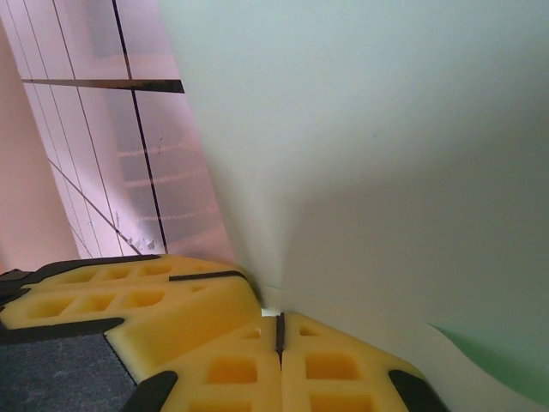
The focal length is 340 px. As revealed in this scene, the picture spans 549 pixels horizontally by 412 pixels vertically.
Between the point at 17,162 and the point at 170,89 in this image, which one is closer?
the point at 170,89

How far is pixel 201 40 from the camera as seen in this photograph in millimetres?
87

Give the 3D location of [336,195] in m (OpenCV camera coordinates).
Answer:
(0.012, -0.003, 0.067)

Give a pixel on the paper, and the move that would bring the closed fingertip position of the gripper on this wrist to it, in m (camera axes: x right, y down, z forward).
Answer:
(386, 154), offset (0.017, -0.043, -0.037)

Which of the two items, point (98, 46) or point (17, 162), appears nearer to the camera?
point (98, 46)

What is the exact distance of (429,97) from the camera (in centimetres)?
4.8

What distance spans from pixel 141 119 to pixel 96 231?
8.89 inches

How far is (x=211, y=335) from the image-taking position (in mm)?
88

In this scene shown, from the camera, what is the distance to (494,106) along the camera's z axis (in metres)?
0.04

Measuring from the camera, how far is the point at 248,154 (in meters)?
0.09

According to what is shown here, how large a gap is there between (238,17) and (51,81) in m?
0.27

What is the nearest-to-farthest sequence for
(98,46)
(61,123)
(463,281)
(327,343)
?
(463,281)
(327,343)
(98,46)
(61,123)

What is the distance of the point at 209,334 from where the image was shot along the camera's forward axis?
0.09 m

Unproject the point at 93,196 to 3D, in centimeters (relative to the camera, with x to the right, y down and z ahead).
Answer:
(-15.2, -1.1, 28.2)

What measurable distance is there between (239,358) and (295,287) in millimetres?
24

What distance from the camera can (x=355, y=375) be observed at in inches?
2.68

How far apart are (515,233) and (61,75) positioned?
27.9 cm

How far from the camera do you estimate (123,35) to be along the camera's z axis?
12.6cm
